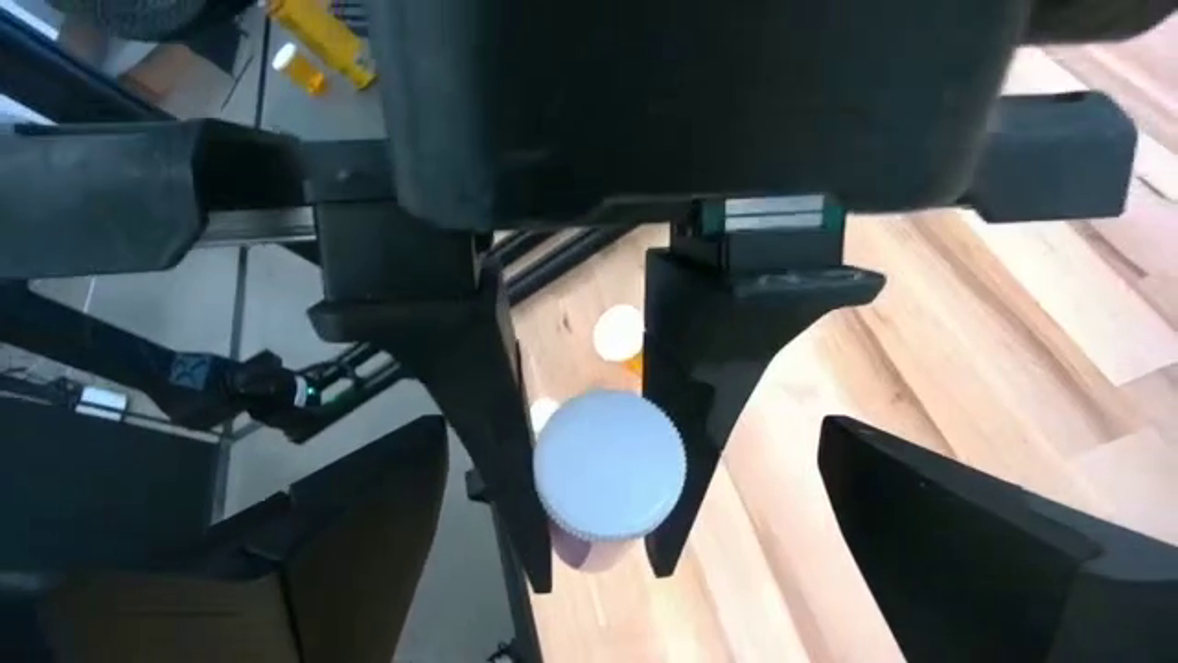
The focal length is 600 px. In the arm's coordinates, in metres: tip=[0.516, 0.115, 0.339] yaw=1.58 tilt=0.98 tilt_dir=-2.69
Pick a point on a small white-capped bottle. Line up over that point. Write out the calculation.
Small white-capped bottle: at (608, 466)
Spot straight below the gripper: (640, 438)
Error right in the picture ≈ -0.005 m
Error up in the picture ≈ -0.005 m
Picture right, in the arm's axes = (cos(yaw), sin(yaw)) = (cos(1.58), sin(1.58)) = (-0.009, 1.000)
Picture up, in the arm's axes = (-sin(yaw), cos(yaw)) = (-1.000, -0.009)
Move = error right × picture right + error up × picture up = -0.005 × (-0.009, 1.000) + (-0.005) × (-1.000, -0.009) = (0.005, -0.005) m
New position = tip + move = (0.516, 0.115) + (0.005, -0.005) = (0.521, 0.110) m
Distance to move = √(0.005² + (-0.005)²) = 0.007 m
Lined up already (within 0.02 m)? 0.007 < 0.02, so yes
